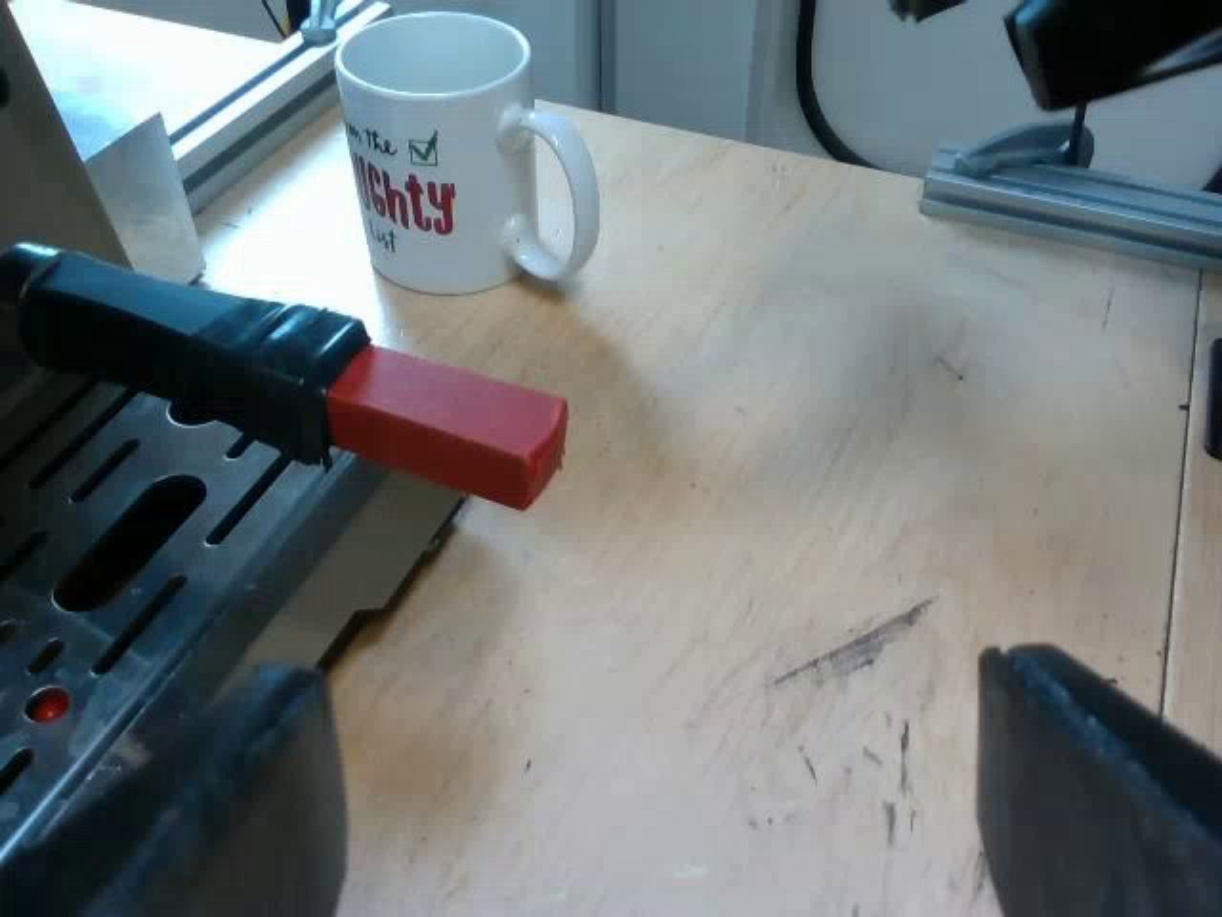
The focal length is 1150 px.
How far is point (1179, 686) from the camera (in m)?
0.375
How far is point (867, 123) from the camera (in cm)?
141.5
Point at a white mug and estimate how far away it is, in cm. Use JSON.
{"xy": [443, 119], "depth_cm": 46.3}
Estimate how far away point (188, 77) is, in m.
0.674
